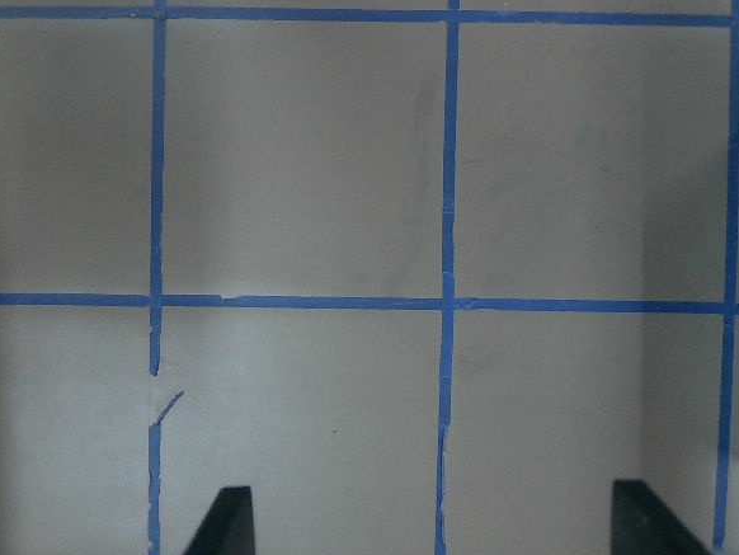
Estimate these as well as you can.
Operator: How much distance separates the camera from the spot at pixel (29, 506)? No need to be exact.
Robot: Roughly 51 cm.
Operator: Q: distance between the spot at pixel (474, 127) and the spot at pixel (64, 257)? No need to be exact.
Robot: Roughly 36 cm.
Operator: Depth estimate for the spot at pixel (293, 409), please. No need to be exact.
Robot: Roughly 50 cm.
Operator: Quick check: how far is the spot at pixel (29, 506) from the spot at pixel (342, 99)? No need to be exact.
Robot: Roughly 44 cm.
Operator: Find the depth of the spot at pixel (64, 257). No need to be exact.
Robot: Roughly 50 cm.
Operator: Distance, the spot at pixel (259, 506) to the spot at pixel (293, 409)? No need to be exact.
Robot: Roughly 9 cm.
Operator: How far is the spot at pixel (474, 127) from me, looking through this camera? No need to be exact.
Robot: Roughly 49 cm.
